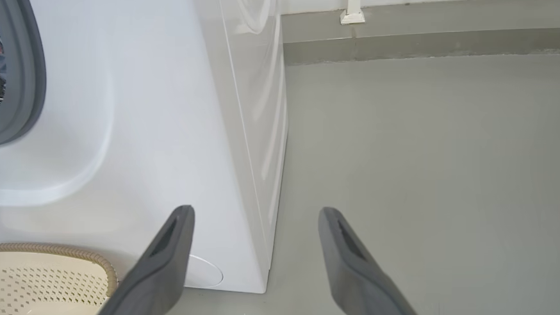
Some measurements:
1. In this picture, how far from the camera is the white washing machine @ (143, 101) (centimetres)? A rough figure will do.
23 centimetres.
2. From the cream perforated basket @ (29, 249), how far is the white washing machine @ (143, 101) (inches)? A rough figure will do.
13 inches.
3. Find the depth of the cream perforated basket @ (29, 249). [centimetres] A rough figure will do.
39 centimetres.
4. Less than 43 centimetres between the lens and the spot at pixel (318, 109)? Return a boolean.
False
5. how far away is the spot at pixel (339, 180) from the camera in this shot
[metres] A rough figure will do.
0.62 metres.
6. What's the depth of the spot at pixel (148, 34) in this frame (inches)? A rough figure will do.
8 inches.
